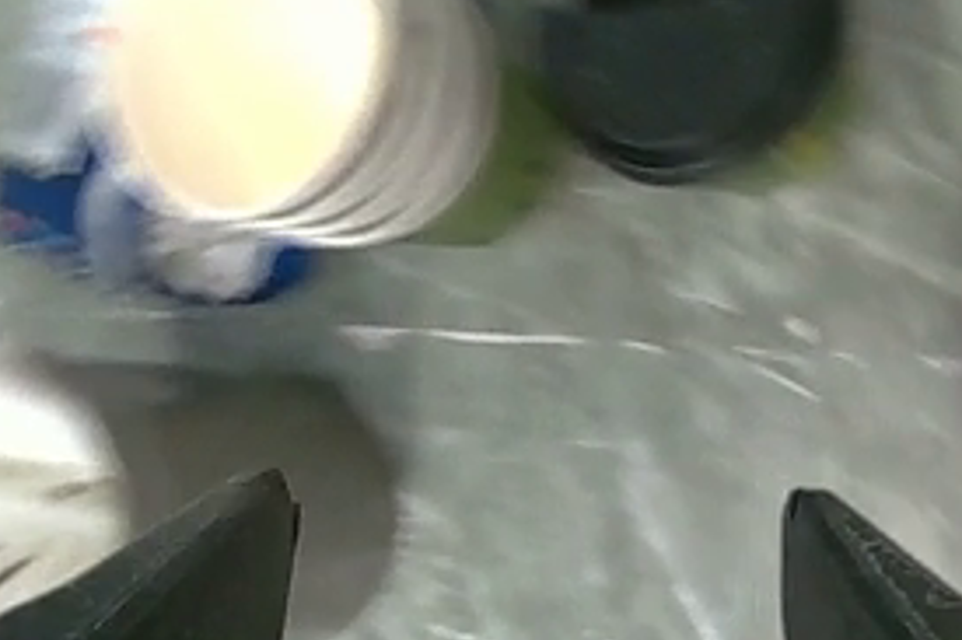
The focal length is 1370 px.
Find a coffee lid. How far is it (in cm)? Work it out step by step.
Location: (687, 26)
Edges: (543, 19), (841, 19)
Span in pixels = 841 - 543 = 298 px
Physical span ≈ 7.9 cm
Depth = focal length × physical span / span in pixels = 1370 × 7.9 / 298 = 36.3 cm
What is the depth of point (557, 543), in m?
0.487
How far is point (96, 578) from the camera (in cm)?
11.3
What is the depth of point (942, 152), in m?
0.449
